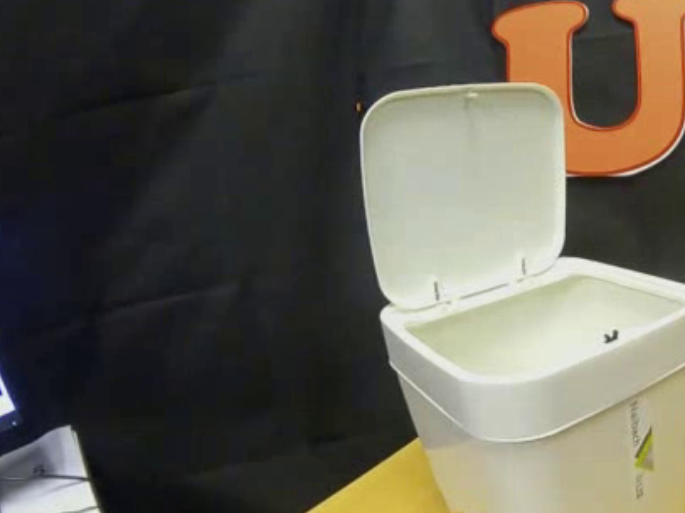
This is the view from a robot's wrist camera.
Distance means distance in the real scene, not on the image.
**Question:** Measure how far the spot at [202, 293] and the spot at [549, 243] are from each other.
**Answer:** 62.9 cm.

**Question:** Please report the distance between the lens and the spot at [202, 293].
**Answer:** 91.1 cm.

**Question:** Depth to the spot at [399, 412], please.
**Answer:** 102.2 cm.

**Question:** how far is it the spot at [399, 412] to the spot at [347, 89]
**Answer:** 68.3 cm.

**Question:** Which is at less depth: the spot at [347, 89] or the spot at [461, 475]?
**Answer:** The spot at [461, 475].

